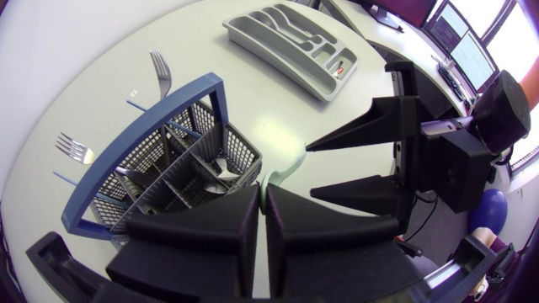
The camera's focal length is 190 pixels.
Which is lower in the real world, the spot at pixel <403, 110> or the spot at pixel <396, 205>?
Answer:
the spot at pixel <396, 205>
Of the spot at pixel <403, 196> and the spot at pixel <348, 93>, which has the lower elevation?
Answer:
the spot at pixel <348, 93>
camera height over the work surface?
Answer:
approx. 13.4 inches
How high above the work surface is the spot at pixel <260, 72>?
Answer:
approx. 0.0 inches
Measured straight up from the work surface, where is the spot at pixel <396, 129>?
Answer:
approx. 10.2 inches
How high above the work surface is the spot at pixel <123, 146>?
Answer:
approx. 8.5 inches
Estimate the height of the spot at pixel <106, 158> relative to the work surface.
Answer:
approx. 8.5 inches
